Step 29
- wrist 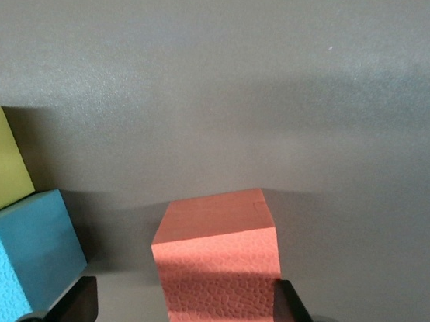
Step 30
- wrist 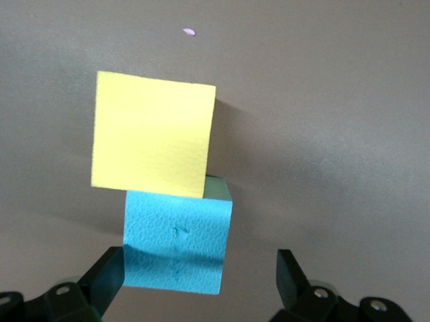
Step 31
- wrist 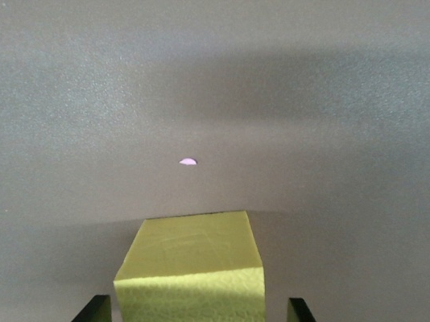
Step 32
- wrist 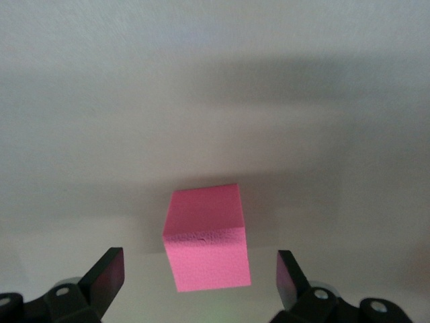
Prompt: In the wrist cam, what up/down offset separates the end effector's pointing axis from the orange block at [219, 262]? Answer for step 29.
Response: From the hand camera's perspective, the orange block at [219, 262] is offset from the gripper centerline by 2.5 cm up.

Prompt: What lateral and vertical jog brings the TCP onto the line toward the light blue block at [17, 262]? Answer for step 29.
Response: The end effector points straight at the light blue block at [17, 262] after shifting 8.7 cm left and 2.0 cm up.

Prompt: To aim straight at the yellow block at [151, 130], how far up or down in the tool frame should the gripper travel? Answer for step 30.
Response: In the gripper's frame, the yellow block at [151, 130] sits relative to its pointing line, up or down, at 8.1 cm up.

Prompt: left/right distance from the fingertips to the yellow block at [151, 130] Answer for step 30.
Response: The lateral offset of the yellow block at [151, 130] from the gripper fingertips is 2.3 cm left.

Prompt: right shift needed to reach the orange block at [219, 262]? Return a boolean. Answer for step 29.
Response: True

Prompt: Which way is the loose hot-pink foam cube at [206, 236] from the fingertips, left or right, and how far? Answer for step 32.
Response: The left/right gap between the gripper fingers and the loose hot-pink foam cube at [206, 236] measures 0.3 cm right.

